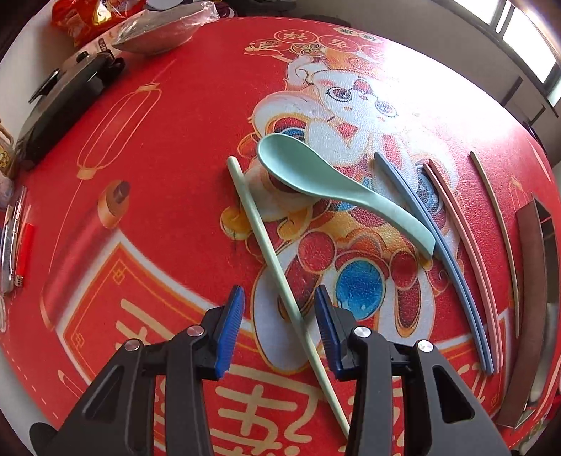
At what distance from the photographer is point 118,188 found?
0.152m

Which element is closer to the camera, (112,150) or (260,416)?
(260,416)

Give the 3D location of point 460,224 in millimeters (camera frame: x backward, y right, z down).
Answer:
(-141, 154, -4)

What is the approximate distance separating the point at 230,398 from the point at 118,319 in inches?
3.75

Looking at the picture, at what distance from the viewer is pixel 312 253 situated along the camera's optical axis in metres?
0.136

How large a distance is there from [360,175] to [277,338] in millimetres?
129

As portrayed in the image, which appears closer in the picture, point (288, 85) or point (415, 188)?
point (415, 188)

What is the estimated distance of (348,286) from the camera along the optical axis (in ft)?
0.425

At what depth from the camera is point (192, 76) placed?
20.9 centimetres

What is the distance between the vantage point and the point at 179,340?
6.9 centimetres

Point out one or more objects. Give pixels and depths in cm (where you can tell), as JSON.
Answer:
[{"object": "plastic-wrapped bowl", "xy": [161, 33]}, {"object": "pale green chopstick", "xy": [265, 246], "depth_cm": 13.4}, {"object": "single beige chopstick", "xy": [501, 225]}, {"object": "red snack bag", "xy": [84, 15]}, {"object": "dark pan", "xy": [62, 104]}, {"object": "green spoon", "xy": [315, 175], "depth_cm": 14.1}]

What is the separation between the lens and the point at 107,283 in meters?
0.124

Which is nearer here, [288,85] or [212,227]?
[212,227]

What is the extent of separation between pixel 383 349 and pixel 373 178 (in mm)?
130

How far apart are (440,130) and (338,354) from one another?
0.263 meters

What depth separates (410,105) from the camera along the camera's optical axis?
0.199 m

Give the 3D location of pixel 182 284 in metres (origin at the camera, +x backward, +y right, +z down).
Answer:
(-0.127, -0.063, 0.036)

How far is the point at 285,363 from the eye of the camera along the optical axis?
0.112 metres
